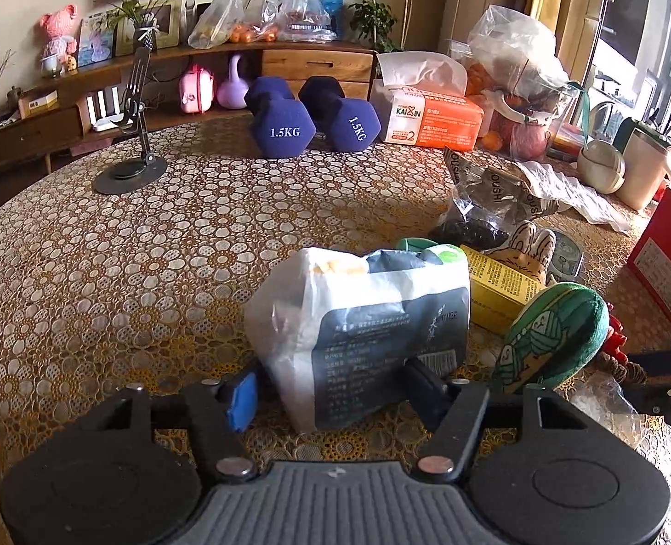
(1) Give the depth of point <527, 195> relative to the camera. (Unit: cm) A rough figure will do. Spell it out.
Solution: twenty-two centimetres
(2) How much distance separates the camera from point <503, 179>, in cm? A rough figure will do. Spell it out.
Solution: twenty-four centimetres
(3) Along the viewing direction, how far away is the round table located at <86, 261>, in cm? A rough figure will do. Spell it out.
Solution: twenty-one centimetres
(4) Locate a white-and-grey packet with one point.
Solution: <366, 330>
